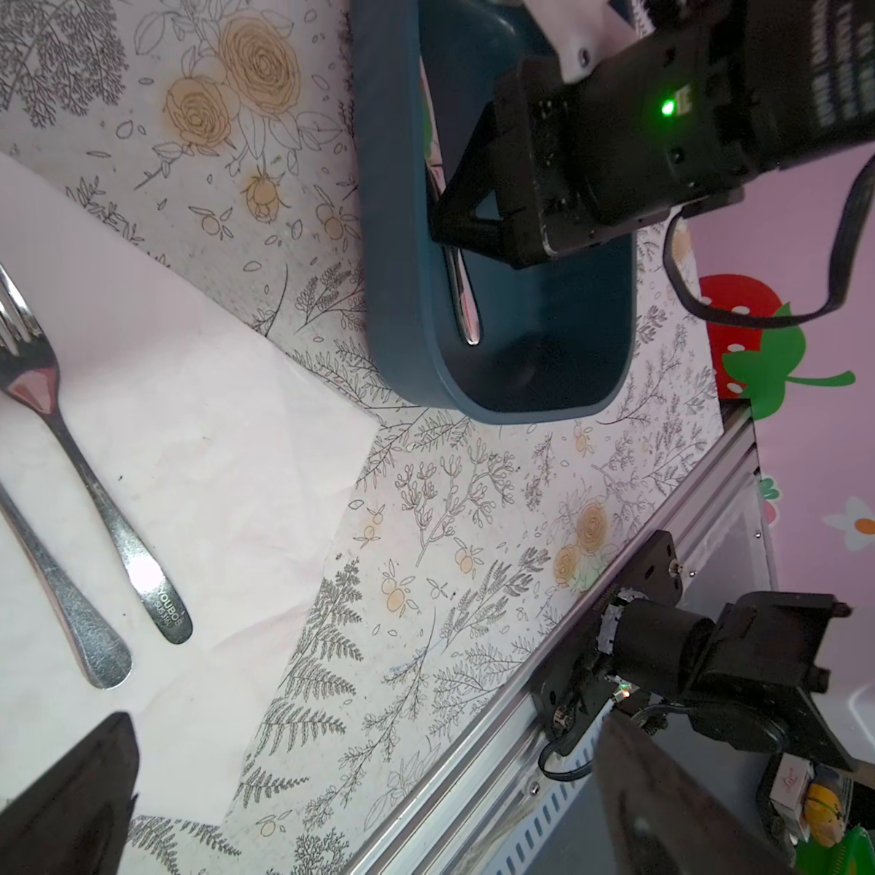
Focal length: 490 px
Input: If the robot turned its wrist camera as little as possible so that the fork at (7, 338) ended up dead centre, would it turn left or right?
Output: left
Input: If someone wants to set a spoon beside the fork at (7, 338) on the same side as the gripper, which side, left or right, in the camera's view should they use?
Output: right
